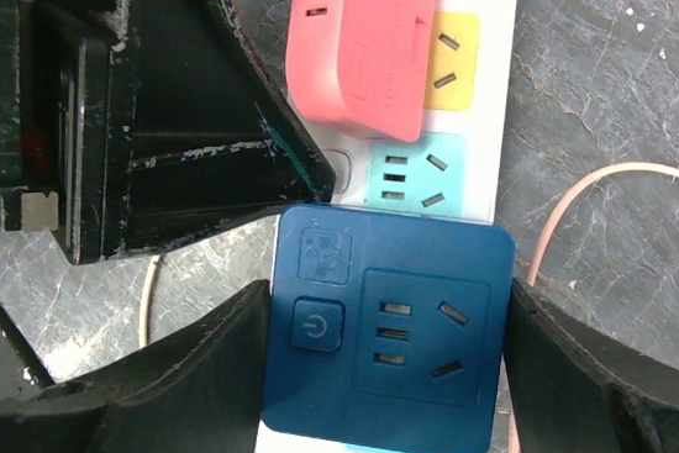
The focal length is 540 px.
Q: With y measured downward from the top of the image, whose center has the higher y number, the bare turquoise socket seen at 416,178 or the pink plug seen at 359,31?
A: the bare turquoise socket
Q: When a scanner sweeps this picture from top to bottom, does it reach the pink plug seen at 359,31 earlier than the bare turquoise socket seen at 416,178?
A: yes
